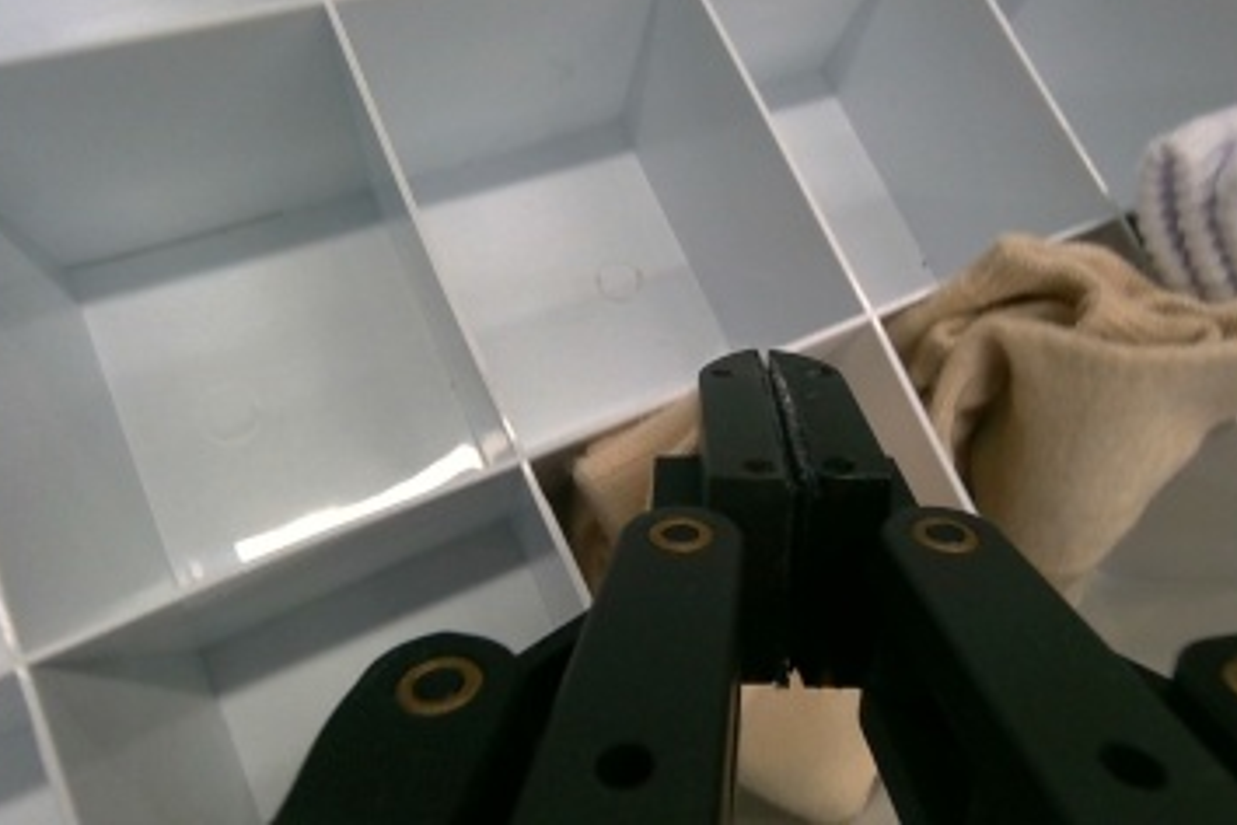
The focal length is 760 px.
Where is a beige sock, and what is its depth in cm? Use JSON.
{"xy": [1081, 368], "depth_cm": 11.0}
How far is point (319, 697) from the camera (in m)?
0.137
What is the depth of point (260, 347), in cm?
15.2
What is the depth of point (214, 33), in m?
0.113
